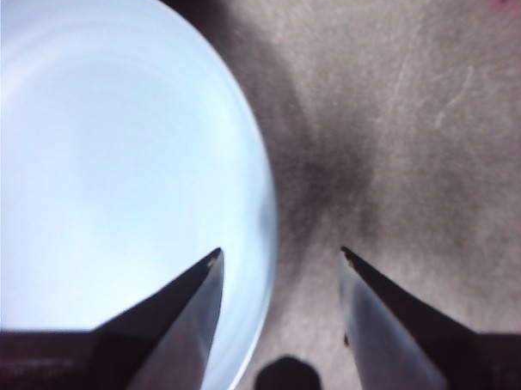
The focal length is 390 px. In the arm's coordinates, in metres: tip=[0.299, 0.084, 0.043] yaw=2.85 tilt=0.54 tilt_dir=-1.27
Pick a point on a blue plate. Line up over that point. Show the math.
Blue plate: pixel (121, 175)
Spot straight below the gripper: (314, 259)
Error right in the picture ≈ -0.092 m
Error up in the picture ≈ 0.035 m
Picture right, in the arm's axes = (cos(yaw), sin(yaw)) = (cos(2.85), sin(2.85)) = (-0.958, 0.287)
Picture up, in the arm's axes = (-sin(yaw), cos(yaw)) = (-0.287, -0.958)
Move = error right × picture right + error up × picture up = -0.092 × (-0.958, 0.287) + 0.035 × (-0.287, -0.958) = (0.078, -0.060) m
Target = tip + move = (0.299, 0.084) + (0.078, -0.060) = (0.377, 0.024) m
Distance to move = √(0.078² + (-0.060)²) = 0.098 m
Lined up before the move (within 0.02 m)? 0.098 ≥ 0.02, so no
